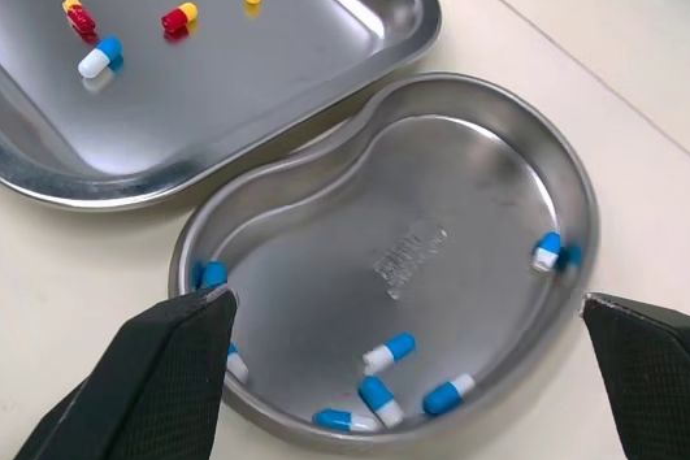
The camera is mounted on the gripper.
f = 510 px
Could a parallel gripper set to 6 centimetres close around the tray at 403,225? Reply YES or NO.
NO
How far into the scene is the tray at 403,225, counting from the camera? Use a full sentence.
The distance from the camera to the tray at 403,225 is 21.3 centimetres.
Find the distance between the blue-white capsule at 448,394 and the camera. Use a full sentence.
Seen from the camera, the blue-white capsule at 448,394 lies at a depth of 17.2 centimetres.
